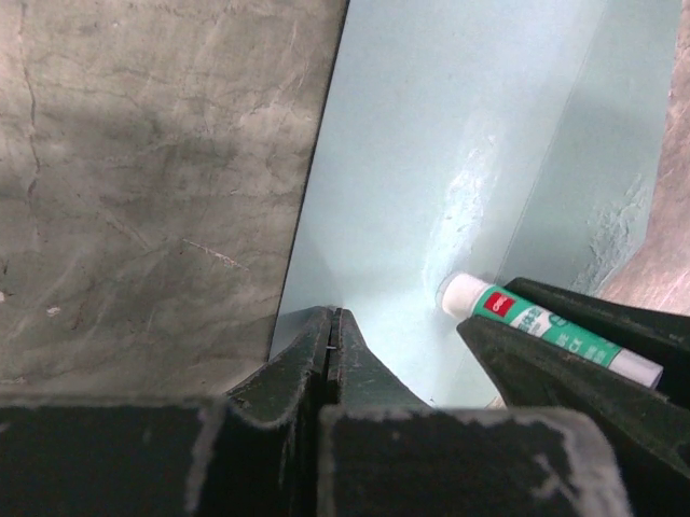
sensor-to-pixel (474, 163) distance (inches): 6.4
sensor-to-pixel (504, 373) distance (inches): 6.2
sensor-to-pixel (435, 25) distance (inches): 5.0
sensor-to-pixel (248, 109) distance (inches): 4.2
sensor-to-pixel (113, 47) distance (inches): 3.4
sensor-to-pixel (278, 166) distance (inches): 4.7
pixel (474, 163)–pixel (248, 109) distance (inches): 3.4
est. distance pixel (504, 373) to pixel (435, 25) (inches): 4.4
